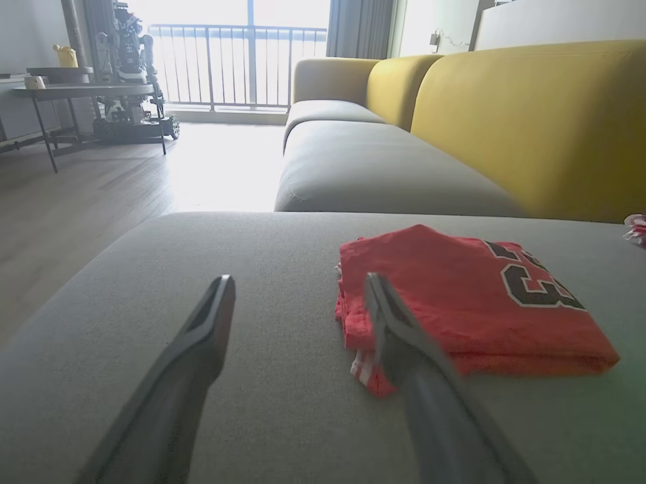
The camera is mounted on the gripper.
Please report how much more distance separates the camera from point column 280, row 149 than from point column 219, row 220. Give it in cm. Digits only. 222.4
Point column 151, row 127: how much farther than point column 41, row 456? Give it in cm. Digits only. 245.2
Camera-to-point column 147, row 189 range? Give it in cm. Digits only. 169.3
